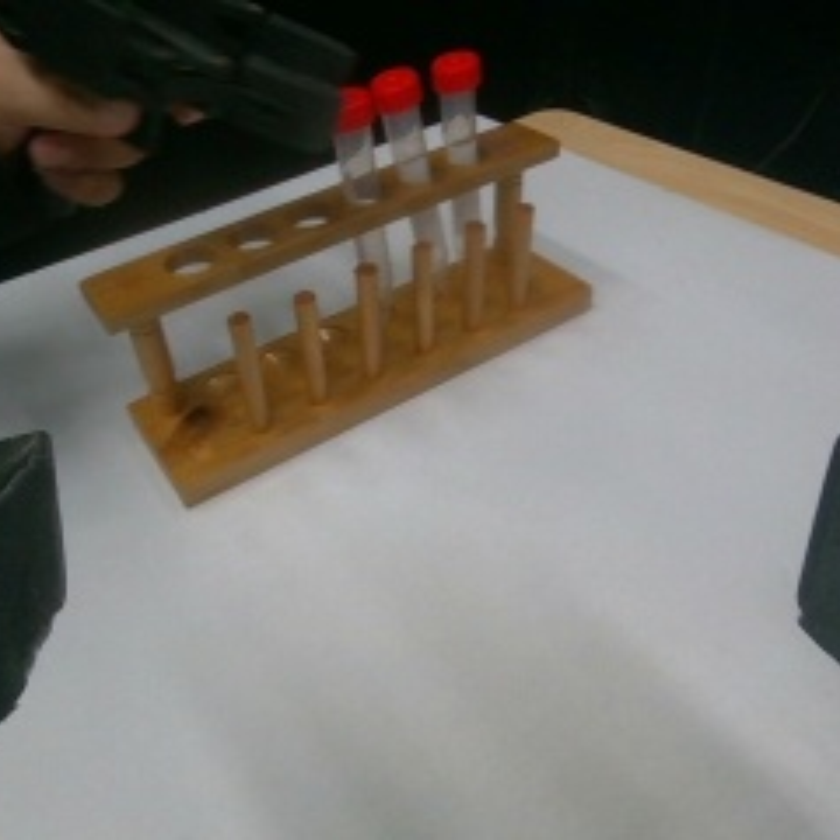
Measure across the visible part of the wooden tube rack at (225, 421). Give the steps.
Actual size ≈ 19.5 cm
Edge pixels: (148, 387), (531, 234)
Size in the image = sqrt((531 - 148)^2 + (387 - 234)^2) = 412 px
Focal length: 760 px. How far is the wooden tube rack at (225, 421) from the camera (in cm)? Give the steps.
Distance from the camera = focal length * actual size / size in the image = 760 * 19.5 / 412 = 36.0 cm
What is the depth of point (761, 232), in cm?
45.6
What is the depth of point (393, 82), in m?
0.325
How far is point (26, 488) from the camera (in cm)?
7.7
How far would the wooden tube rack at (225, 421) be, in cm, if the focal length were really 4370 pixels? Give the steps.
Distance from the camera = focal length * actual size / size in the image = 4370 * 19.5 / 412 = 206.8 cm
